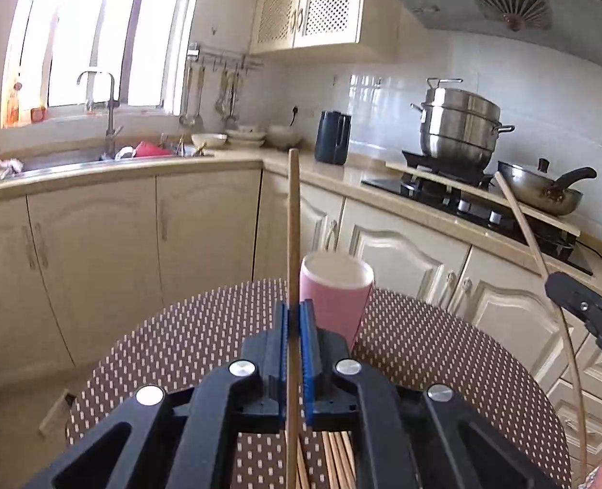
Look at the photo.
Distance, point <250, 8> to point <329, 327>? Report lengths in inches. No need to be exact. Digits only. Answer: 71
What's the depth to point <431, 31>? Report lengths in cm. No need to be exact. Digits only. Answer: 102
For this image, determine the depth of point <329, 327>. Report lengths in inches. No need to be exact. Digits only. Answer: 12
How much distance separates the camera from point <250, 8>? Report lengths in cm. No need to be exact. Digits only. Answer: 131
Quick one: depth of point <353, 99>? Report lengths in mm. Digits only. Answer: 1437
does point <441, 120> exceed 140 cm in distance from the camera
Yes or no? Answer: no
